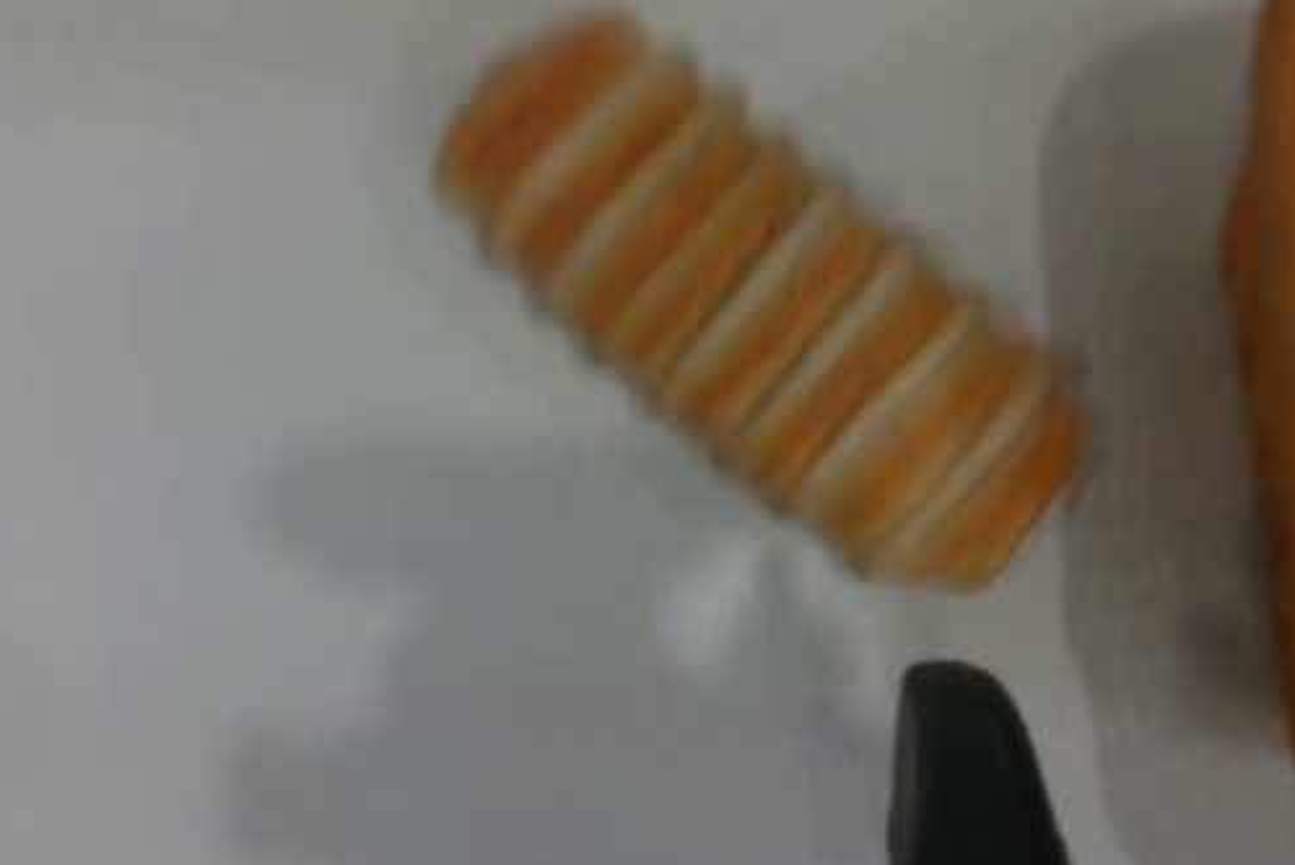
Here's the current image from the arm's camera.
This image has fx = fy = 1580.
How wide does the striped bread measure? My estimate is 5.4 centimetres.
Can you estimate how long the striped bread is? I make the striped bread about 13.1 centimetres.
Please tell me the depth of the striped bread as seen from the camera. I'd estimate 28.8 centimetres.
